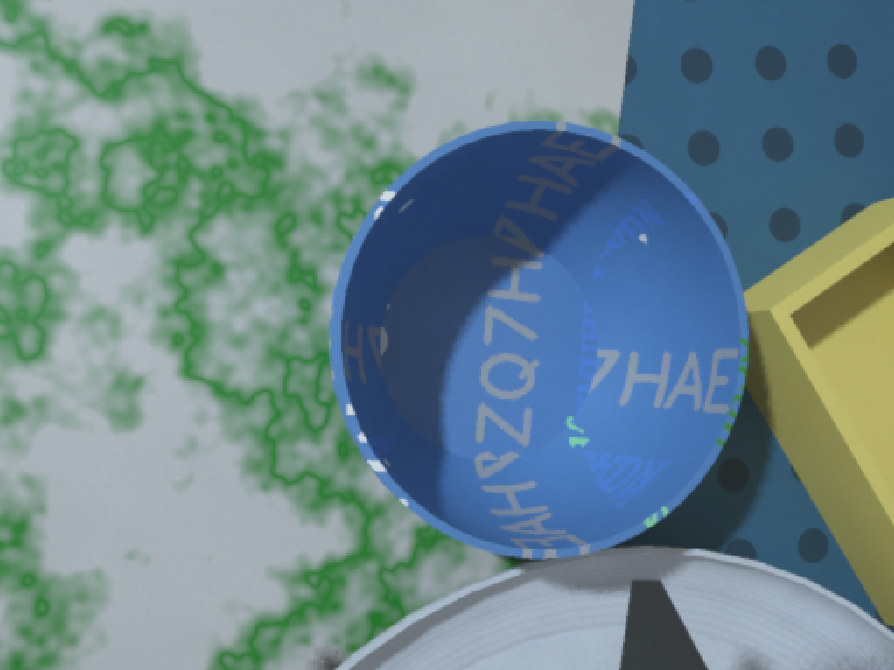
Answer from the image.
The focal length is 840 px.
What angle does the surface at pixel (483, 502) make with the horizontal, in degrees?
around 64°
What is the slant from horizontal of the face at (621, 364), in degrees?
around 54°
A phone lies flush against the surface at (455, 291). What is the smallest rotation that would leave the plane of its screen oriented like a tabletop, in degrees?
around 0°
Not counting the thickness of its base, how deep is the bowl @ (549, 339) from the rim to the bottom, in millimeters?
around 37 mm
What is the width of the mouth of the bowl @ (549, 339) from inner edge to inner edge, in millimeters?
around 78 mm
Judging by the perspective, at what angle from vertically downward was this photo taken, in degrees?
around 14°
